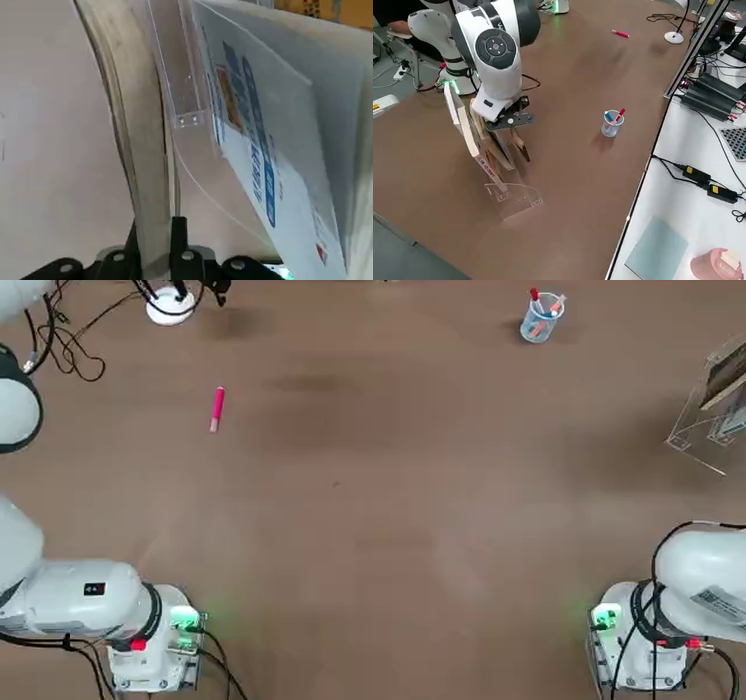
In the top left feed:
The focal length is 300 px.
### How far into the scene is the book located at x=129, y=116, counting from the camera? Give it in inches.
Depth: 4.3 inches.

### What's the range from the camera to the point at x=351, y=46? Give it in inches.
About 3.8 inches.

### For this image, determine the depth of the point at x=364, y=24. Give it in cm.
Around 11.6 centimeters.

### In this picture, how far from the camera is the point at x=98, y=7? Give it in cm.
I'd estimate 10.3 centimeters.

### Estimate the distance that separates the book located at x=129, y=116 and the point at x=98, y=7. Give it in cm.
Roughly 4.1 centimeters.

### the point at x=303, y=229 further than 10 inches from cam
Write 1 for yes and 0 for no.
0

